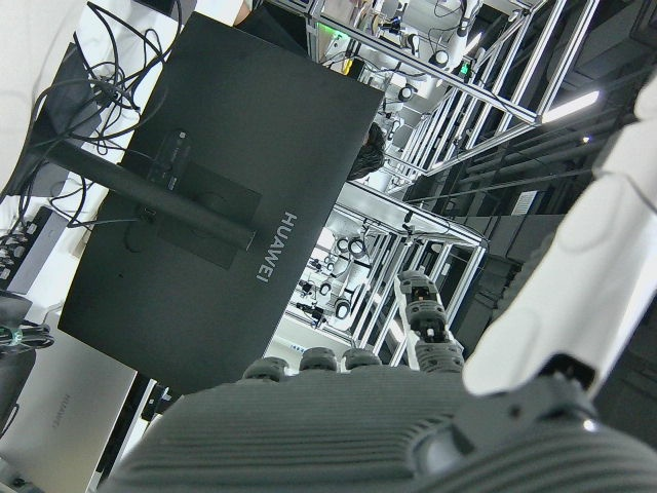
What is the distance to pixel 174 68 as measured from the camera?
0.701 meters

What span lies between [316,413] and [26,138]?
0.548 m

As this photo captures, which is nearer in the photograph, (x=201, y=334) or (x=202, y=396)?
(x=202, y=396)

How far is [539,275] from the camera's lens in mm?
98

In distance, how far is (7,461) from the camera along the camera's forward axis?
2.988ft

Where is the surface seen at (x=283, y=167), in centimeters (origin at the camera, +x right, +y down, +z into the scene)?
(-6.6, -11.8, 68.4)

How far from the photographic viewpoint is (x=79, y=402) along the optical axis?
88.8 cm

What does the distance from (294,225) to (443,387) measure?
1.916ft

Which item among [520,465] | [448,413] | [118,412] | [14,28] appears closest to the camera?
[520,465]

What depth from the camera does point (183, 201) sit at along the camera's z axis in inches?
24.22

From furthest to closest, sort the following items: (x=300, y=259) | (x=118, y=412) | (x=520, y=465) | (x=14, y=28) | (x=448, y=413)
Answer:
1. (x=118, y=412)
2. (x=300, y=259)
3. (x=14, y=28)
4. (x=448, y=413)
5. (x=520, y=465)

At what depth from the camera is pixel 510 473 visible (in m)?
0.080

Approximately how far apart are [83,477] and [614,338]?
103.3cm

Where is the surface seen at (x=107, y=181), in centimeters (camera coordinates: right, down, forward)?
(-28.3, -8.7, 60.5)

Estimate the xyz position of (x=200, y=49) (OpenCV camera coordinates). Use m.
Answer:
(-0.189, -0.294, 0.698)

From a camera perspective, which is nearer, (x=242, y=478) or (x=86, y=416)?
(x=242, y=478)

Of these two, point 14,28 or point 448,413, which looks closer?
point 448,413

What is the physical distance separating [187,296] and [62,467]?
49.4 cm

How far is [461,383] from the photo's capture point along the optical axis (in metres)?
0.107

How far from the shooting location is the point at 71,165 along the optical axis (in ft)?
1.971

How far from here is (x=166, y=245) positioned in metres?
0.700
